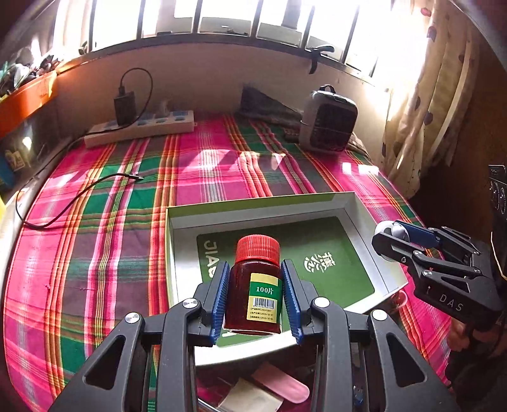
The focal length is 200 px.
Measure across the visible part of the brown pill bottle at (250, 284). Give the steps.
True span ≈ 2.9 cm
Edge pixels: (229, 283), (282, 286)
Span in the image = √((282 − 229)² + (286 − 283)²) = 53 px
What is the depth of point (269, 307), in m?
0.090
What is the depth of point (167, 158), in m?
0.289
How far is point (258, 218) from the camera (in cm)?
22.7
